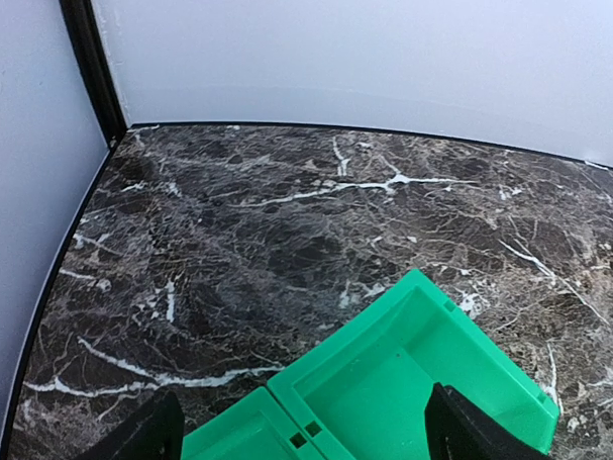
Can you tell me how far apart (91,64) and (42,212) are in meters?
0.201

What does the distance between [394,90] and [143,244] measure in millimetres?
354

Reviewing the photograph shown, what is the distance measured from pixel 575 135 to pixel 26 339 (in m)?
0.803

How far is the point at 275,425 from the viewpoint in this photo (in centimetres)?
15.8

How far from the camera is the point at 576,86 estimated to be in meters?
0.377

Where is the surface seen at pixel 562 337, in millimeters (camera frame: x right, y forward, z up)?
(254, 268, -106)

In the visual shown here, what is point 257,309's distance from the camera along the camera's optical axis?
0.279m

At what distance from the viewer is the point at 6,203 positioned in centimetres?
25.1

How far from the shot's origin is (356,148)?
41.2 cm

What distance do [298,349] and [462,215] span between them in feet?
0.746

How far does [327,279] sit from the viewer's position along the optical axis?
30.0 cm

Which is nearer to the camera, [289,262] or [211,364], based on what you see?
[211,364]

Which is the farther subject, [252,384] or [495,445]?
[252,384]

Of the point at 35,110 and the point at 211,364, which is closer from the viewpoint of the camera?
the point at 211,364

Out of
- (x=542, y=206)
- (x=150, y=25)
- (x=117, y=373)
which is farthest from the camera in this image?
(x=542, y=206)

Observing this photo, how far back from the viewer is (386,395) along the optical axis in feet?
0.777

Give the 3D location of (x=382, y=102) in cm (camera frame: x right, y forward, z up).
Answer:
(10.2, 43.6, 17.0)

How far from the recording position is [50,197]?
32.7 centimetres

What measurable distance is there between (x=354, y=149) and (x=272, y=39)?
166 millimetres

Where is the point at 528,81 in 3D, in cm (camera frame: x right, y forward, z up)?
(31.2, 38.5, 20.6)

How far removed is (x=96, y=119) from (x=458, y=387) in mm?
530

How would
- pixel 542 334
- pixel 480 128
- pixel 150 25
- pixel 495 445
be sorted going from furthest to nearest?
pixel 480 128
pixel 150 25
pixel 542 334
pixel 495 445

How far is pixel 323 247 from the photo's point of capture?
1.052 ft
